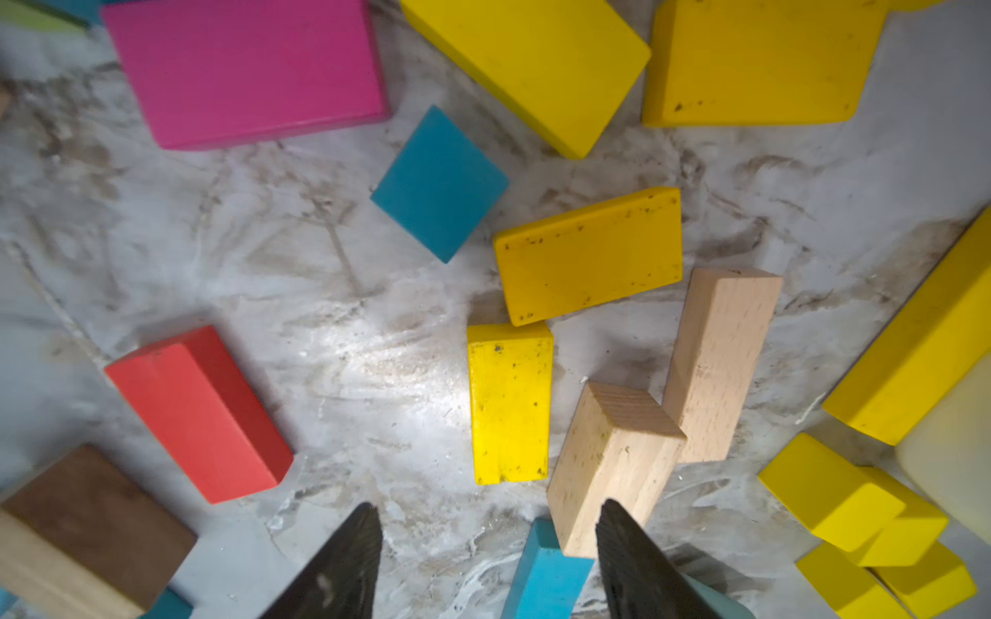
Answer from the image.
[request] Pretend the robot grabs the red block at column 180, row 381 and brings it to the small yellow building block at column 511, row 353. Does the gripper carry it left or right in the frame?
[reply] Right.
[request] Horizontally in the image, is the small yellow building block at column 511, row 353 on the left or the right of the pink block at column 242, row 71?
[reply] Right.
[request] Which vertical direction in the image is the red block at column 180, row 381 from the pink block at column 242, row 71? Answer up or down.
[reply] Down.
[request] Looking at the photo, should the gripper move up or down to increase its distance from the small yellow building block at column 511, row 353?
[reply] Down.
